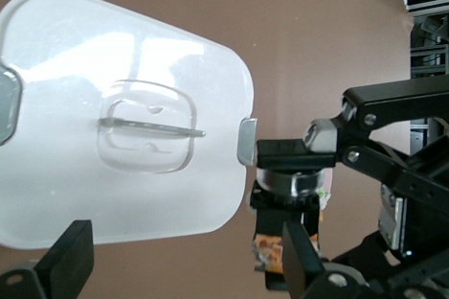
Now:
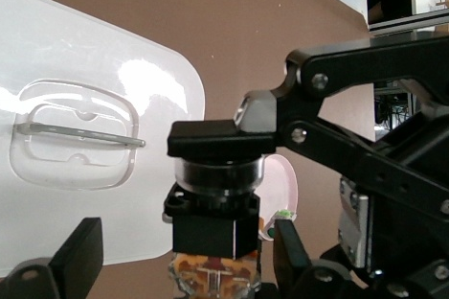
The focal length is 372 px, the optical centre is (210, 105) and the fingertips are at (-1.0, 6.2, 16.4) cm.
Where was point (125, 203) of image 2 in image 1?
[187, 185]
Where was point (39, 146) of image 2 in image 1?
[118, 136]
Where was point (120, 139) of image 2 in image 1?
[183, 130]
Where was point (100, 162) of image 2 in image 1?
[166, 149]
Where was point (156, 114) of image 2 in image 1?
[211, 106]
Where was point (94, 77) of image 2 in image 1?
[161, 75]
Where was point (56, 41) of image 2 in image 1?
[129, 45]
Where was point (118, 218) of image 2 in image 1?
[180, 198]
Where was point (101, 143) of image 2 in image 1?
[167, 133]
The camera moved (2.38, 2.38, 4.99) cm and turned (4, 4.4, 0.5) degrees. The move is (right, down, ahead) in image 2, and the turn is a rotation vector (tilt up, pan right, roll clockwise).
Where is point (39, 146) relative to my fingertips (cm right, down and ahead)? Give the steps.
In image 1: (118, 136)
Lens distortion: small
Without the rotation = (118, 136) rotated by (-4, -4.4, -0.5) degrees = (86, 164)
Shift in x = 86 - 39 = 47 px
Pixels from centre = 86 - 210 = -124 px
Depth = (focal length * move right - pixels from centre * move ahead) / shift = (372 * 2.38 - (-124) * 4.99) / 47 = (885.36 - (-618.76)) / 47 = 1504.12 / 47 = 32.0 cm
Right of the camera = (x - centre x) * depth / focal length = (39 - 210) * 32.0 / 372 = -14.7 cm
Down from the camera = (y - centre y) * depth / focal length = (146 - 105) * 32.0 / 372 = 3.5 cm
Offset = (right, down, depth) - fingertips = (-14.7, 3.5, 32.0) - (-1.0, 6.2, 16.4) = (-13.7, -2.7, 15.6) cm
Between the fingers? no
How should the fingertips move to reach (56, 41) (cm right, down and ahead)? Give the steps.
In image 1: (129, 45)
Lens distortion: small
Without the rotation = (129, 45) rotated by (-4, -4.4, -0.5) degrees = (99, 71)
Shift in x = 99 - 56 = 43 px
Pixels from centre = 99 - 210 = -111 px
Depth = (focal length * move right - pixels from centre * move ahead) / shift = (372 * 2.38 - (-111) * 4.99) / 43 = (885.36 - (-553.89)) / 43 = 1439.25 / 43 = 33.5 cm
Right of the camera = (x - centre x) * depth / focal length = (56 - 210) * 33.5 / 372 = -13.9 cm
Down from the camera = (y - centre y) * depth / focal length = (41 - 105) * 33.5 / 372 = -5.8 cm
Offset = (right, down, depth) - fingertips = (-13.9, -5.8, 33.5) - (-1.0, 6.2, 16.4) = (-12.9, -12.0, 17.1) cm
Between the fingers? no
